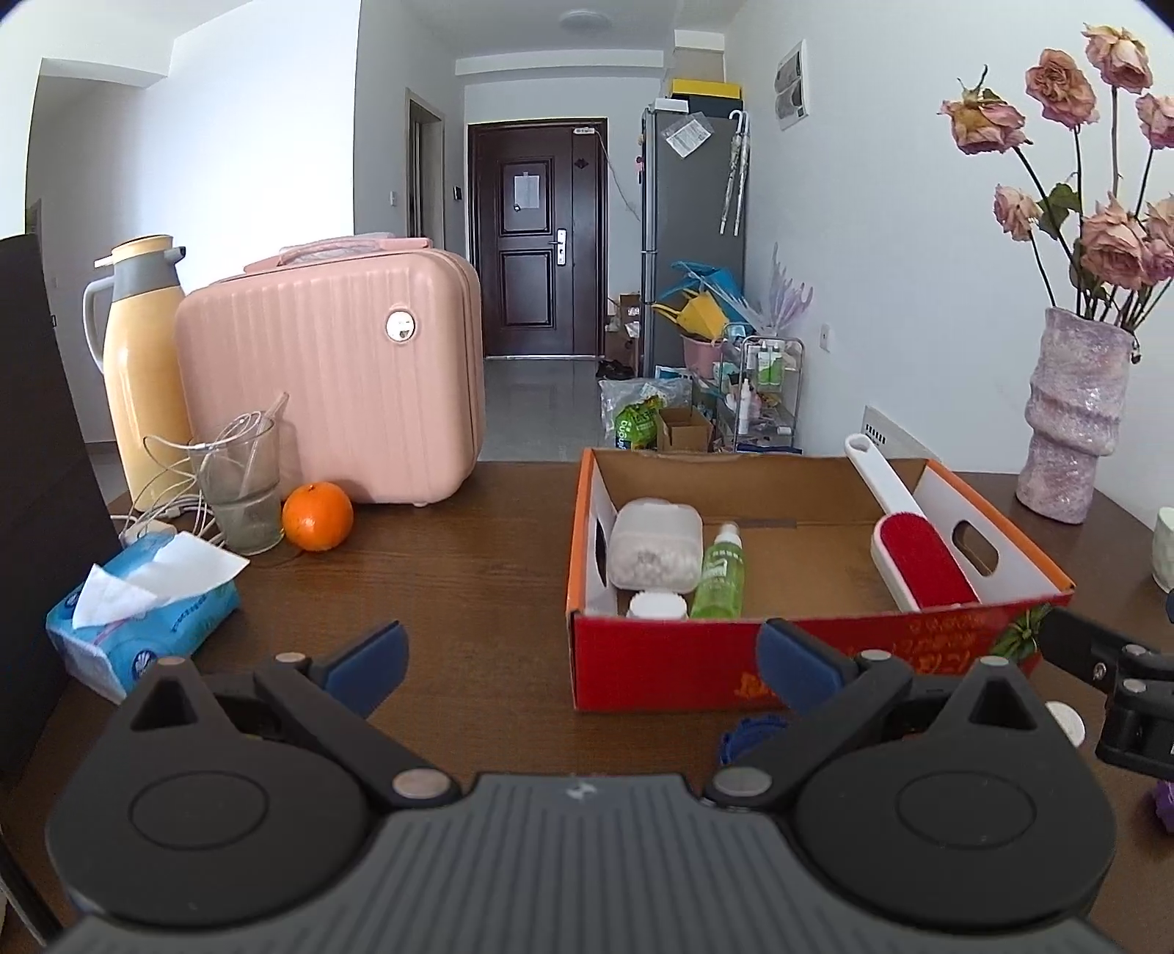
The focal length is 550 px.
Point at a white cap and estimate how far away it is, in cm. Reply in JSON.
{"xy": [650, 604], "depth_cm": 35.4}
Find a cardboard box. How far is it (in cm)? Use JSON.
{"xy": [682, 428], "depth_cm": 224.6}
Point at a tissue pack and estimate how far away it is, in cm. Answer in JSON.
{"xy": [152, 630], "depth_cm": 26.7}
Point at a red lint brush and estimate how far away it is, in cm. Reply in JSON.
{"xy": [915, 561], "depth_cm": 33.5}
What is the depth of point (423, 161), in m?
3.431
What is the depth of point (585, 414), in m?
3.312
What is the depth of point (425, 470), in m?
0.486
